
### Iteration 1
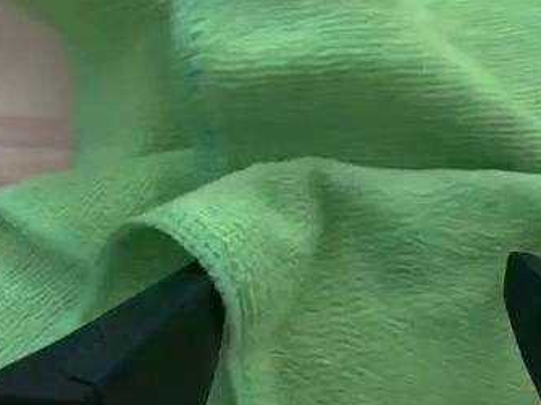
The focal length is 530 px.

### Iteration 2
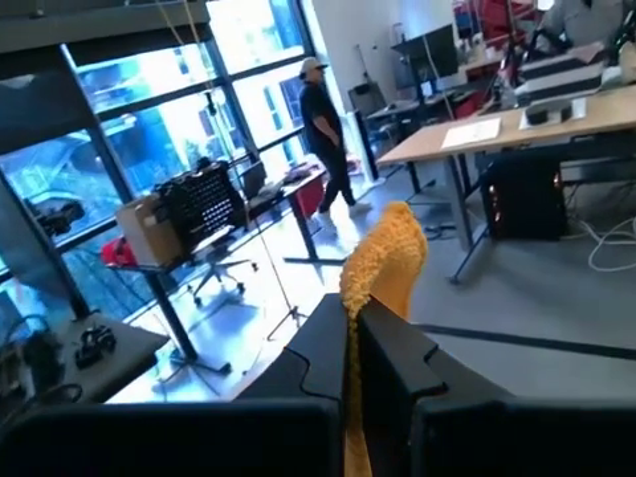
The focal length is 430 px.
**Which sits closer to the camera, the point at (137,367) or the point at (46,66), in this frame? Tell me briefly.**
The point at (137,367) is nearer.

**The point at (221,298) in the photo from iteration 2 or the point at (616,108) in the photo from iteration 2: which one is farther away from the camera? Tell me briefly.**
The point at (221,298) in the photo from iteration 2 is further.

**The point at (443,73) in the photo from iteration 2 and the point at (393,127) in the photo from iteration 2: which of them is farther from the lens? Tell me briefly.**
The point at (393,127) in the photo from iteration 2 sits farther back.

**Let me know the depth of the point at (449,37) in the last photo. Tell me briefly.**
3.44 m or so.

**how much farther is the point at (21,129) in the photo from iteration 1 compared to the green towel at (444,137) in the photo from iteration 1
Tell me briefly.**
Close to 0.05 m.

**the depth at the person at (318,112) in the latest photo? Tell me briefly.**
The camera is 3.75 m from the person at (318,112) in the latest photo.

